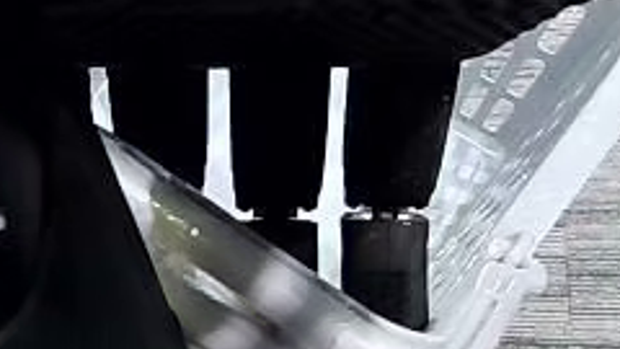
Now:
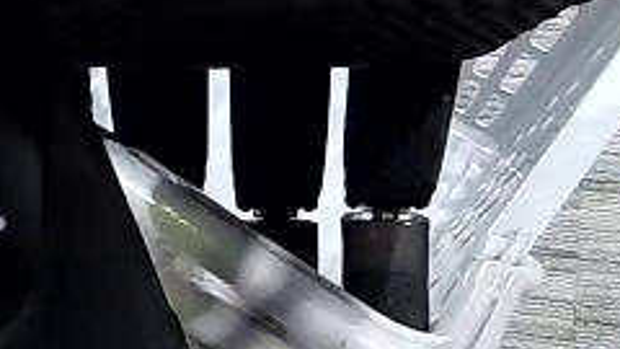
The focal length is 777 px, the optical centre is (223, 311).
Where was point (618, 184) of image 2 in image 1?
hidden
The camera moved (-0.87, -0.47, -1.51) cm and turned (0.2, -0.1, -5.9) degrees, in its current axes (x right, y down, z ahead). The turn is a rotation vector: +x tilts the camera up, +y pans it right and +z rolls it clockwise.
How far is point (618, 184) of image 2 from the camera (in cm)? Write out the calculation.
Same point in image 1: hidden, so can't triangulate
Depth ~ 59.2 cm
